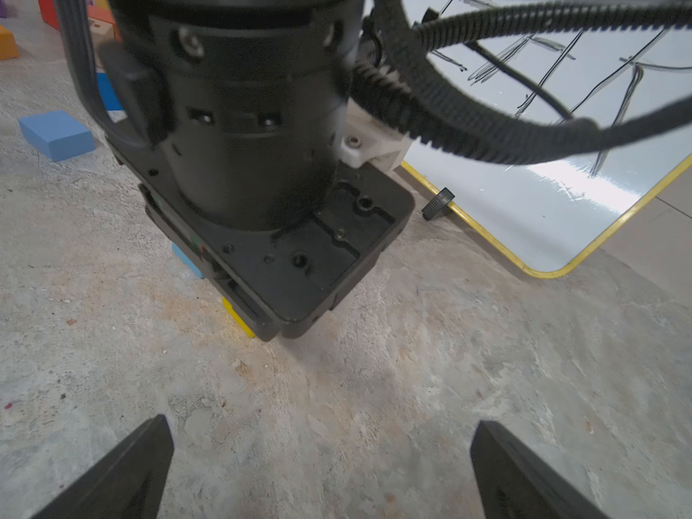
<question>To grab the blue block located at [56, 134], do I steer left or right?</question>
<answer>Left</answer>
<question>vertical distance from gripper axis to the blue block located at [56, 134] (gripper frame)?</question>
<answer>Up by 6.0 cm</answer>
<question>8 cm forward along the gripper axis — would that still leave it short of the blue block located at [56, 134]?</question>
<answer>Yes</answer>
